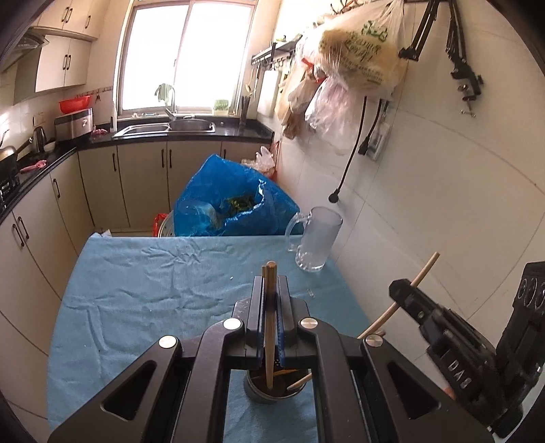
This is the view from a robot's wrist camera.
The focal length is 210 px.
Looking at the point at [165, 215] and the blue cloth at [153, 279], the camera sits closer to the blue cloth at [153, 279].
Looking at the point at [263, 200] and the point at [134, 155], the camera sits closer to the point at [263, 200].
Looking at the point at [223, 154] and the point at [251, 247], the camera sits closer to the point at [251, 247].
